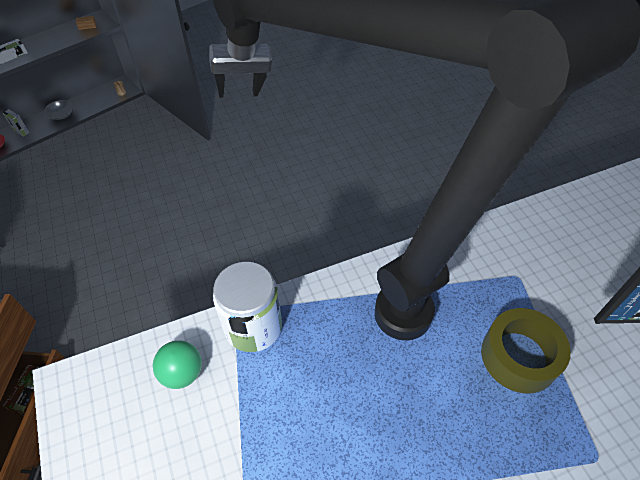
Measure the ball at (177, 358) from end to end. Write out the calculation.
Actual size: about 6.4 cm
Edge pixels: (177, 340), (177, 388)
Size in pixels = 388 - 340 = 48 px
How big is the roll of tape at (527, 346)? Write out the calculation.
Actual size: about 11.9 cm
Edge pixels: (495, 379), (553, 321)
Size in pixels = sqrt((553 - 495)^2 + (379 - 321)^2) = 82 px
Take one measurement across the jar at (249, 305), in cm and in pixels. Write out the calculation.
Actual size: about 8.3 cm
Edge pixels: (219, 316), (278, 296)
Size in pixels = sqrt((278 - 219)^2 + (316 - 296)^2) = 62 px
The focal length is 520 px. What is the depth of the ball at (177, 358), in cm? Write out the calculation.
Distance = focal length * actual size / size in pixels = 520 * 6.4 / 48 = 69.3 cm
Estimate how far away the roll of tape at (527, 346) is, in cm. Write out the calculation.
Distance = focal length * actual size / size in pixels = 520 * 11.9 / 82 = 75.5 cm
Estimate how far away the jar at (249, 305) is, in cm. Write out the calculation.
Distance = focal length * actual size / size in pixels = 520 * 8.3 / 62 = 69.6 cm
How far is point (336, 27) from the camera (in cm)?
54.0
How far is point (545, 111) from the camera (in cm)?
38.2
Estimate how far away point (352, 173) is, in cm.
197.5
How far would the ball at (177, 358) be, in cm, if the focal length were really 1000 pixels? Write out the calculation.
Distance = focal length * actual size / size in pixels = 1000 * 6.4 / 48 = 133.3 cm
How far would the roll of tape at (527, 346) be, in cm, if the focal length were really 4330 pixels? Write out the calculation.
Distance = focal length * actual size / size in pixels = 4330 * 11.9 / 82 = 628.4 cm
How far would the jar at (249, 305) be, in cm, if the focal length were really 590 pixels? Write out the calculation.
Distance = focal length * actual size / size in pixels = 590 * 8.3 / 62 = 79.0 cm
